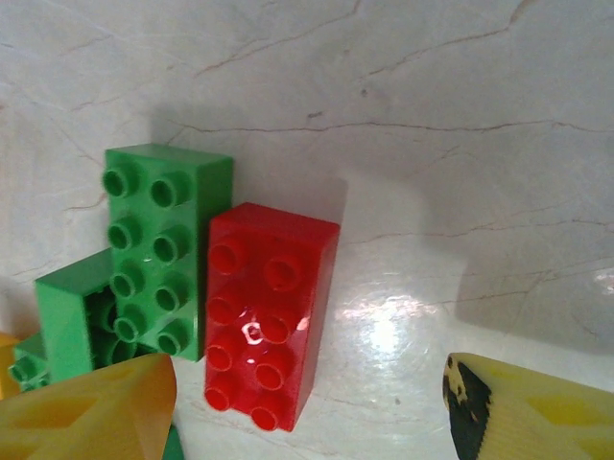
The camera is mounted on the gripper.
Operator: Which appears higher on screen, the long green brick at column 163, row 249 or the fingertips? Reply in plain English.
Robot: The long green brick at column 163, row 249 is higher in the picture.
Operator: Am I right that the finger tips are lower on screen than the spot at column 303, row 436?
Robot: No.
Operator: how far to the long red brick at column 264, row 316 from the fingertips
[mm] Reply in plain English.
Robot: Straight-line range from the fingertips to the long red brick at column 264, row 316: 19 mm.
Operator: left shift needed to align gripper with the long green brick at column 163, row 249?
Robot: Yes
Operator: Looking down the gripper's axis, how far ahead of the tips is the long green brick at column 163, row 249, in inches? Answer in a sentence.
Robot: The approach-axis offset between the TCP and the long green brick at column 163, row 249 is 1.1 in.
